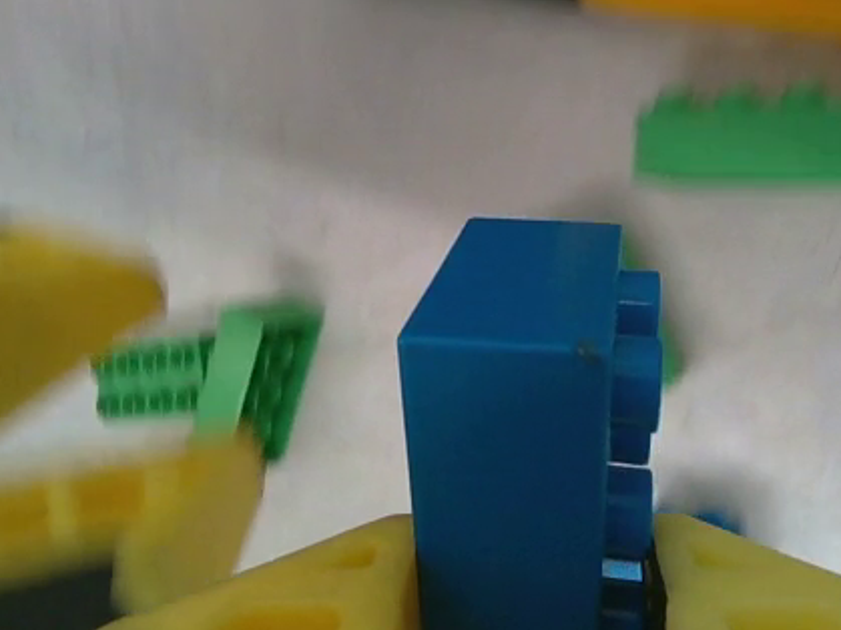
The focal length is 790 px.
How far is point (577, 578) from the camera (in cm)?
7.8
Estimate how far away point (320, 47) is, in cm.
28.7
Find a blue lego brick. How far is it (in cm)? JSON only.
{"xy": [526, 346], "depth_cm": 7.0}
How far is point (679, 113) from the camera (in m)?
0.197
